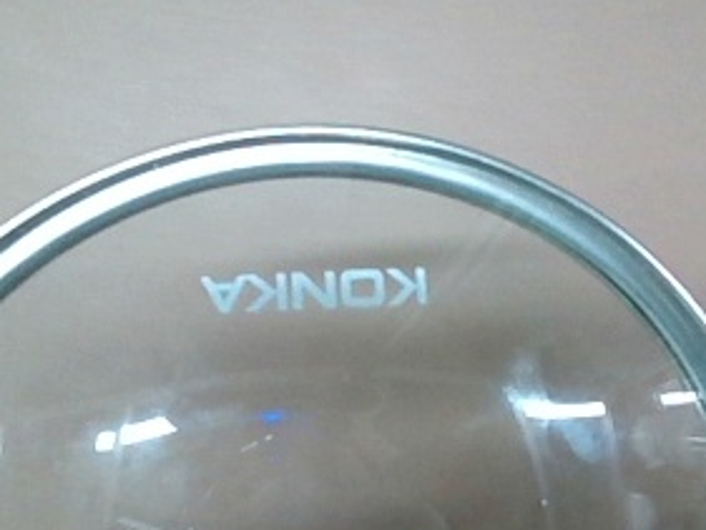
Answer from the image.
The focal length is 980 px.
Query: Does the gap between the lens and point column 16, row 3 exceed 0.21 m? Answer in JSON.
Result: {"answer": true}
Query: Distance of point column 481, row 385 from the lens in meters? Answer in JSON.
Result: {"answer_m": 0.313}
Query: Let me know the depth of point column 513, row 237. I need it in meters. Answer in JSON.
Result: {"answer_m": 0.317}
Query: If you measured straight from point column 16, row 3 to point column 167, row 56 with a ruler, what would you get in meters? Answer in JSON.
Result: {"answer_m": 0.051}
